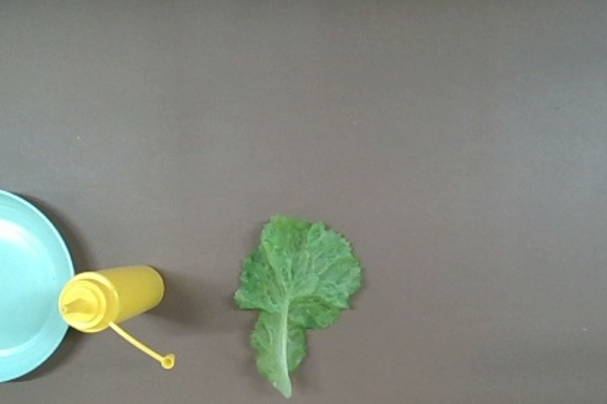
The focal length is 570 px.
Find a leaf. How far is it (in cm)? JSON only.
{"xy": [303, 276], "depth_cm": 55.4}
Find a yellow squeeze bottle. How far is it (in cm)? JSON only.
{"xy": [97, 298], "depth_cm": 43.5}
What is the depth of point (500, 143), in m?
0.55
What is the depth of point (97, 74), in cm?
56.7
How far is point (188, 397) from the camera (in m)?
0.59
